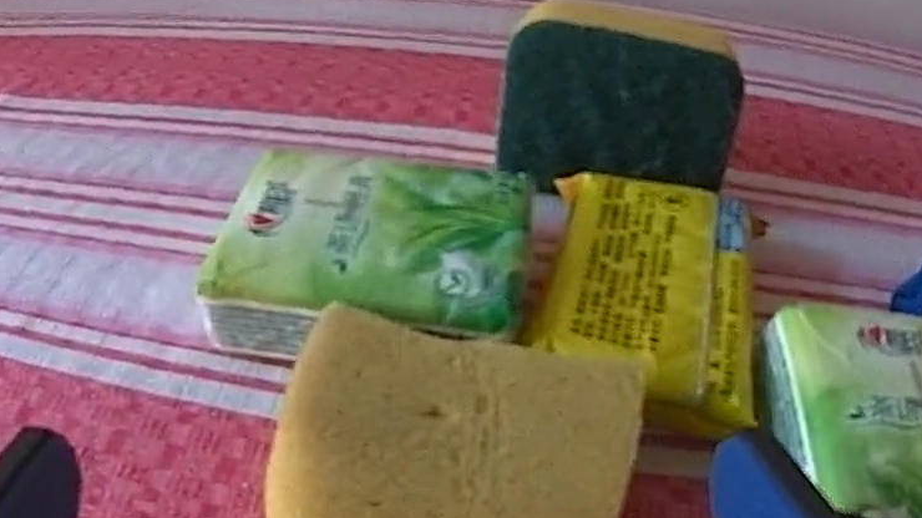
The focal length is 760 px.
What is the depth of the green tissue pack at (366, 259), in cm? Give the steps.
Actual span: about 7.1 cm
Edge pixels: (212, 247), (525, 272)
Apparent span = sqrt((525 - 212)^2 + (272 - 247)^2) = 314 px
Distance from the camera = focal length * actual span / apparent span = 760 * 7.1 / 314 = 17.2 cm
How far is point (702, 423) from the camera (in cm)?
14.8
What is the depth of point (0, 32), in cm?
32.8
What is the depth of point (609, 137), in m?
0.20
